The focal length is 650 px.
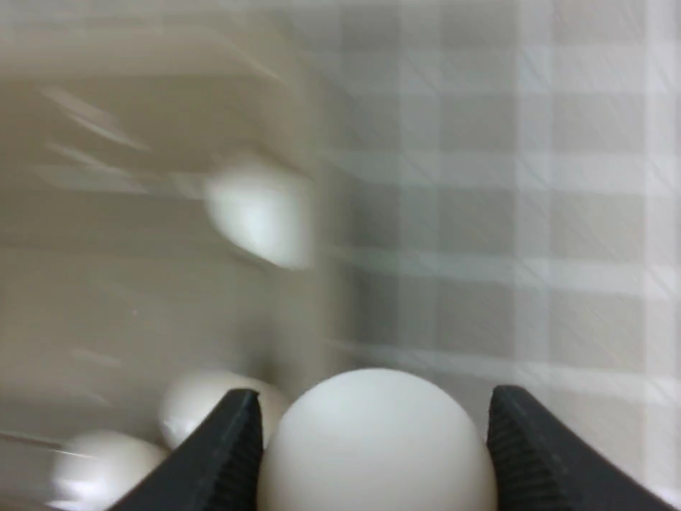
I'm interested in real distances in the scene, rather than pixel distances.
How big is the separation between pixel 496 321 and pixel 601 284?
44 mm

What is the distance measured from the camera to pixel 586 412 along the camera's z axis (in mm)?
259

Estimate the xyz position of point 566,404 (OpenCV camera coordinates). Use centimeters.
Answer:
(9.1, 6.0, 26.2)

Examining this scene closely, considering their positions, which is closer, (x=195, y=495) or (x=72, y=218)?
(x=195, y=495)

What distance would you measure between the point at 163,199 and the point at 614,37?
20.9 cm

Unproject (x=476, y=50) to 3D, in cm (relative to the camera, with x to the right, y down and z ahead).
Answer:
(5.7, -8.5, 27.3)

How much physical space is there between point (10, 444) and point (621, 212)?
12.32 inches

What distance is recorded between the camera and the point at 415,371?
280mm

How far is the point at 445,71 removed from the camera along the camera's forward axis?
0.277m

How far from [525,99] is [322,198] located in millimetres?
96

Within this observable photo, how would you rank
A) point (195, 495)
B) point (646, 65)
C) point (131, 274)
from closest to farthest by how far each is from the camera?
point (195, 495) < point (646, 65) < point (131, 274)

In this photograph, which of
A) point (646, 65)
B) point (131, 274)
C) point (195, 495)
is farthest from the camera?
point (131, 274)

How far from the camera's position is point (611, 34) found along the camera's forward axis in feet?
0.845

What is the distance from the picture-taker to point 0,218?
1.123 feet

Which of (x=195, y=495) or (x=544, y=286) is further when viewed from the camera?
(x=544, y=286)

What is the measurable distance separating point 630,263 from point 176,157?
0.201 meters

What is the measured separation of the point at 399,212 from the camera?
0.283m

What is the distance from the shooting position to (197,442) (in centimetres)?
9.5

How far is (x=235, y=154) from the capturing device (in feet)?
0.988

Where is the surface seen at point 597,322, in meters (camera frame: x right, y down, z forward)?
(0.103, 0.027, 0.259)

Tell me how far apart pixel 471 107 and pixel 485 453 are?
19.6cm

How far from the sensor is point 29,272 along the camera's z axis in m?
0.337

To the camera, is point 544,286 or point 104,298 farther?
point 104,298
